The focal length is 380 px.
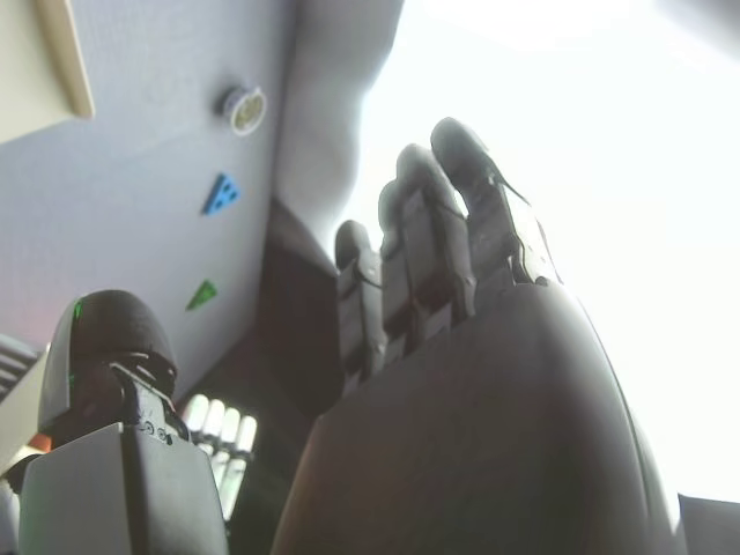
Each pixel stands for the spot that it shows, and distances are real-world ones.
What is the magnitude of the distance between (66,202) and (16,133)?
0.066m

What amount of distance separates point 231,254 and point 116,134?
0.945ft

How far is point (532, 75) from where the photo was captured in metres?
0.293

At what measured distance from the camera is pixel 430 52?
12.49 inches

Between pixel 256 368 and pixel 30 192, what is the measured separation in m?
0.630

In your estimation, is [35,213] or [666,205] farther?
[666,205]

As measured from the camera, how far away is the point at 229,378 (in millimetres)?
830

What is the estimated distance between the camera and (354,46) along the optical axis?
34.3 cm

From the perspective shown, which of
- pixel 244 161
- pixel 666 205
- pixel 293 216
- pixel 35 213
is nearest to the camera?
pixel 35 213

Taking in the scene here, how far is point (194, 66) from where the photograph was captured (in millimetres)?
287

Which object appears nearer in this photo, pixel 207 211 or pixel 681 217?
pixel 681 217

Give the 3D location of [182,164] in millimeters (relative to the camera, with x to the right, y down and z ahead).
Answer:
(-194, -119, 344)

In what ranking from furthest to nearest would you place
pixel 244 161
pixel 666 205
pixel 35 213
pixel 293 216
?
pixel 293 216, pixel 244 161, pixel 666 205, pixel 35 213

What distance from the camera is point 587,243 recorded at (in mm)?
393

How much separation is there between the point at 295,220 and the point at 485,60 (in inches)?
14.38

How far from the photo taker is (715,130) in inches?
10.41

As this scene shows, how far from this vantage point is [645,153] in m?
0.298

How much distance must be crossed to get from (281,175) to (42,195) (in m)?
0.289

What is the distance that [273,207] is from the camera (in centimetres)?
55.9

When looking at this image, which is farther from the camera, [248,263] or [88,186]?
[248,263]

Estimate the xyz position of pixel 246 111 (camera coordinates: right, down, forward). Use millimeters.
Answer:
(-137, -170, 351)

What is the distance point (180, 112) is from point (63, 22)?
0.119 meters

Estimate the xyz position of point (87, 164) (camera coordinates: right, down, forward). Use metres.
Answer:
(-0.215, -0.091, 0.262)
